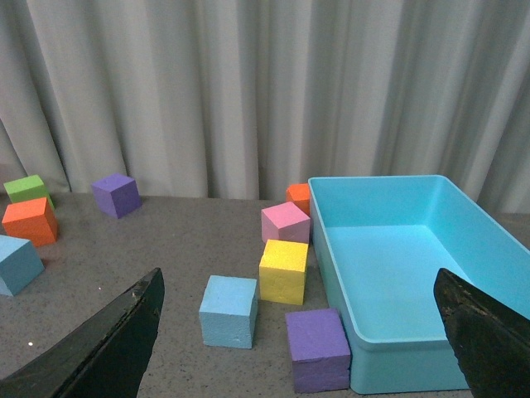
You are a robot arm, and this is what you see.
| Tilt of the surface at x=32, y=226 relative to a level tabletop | 88° |
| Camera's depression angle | 30° |
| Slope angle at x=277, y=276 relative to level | 89° |
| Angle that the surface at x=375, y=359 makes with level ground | 85° |
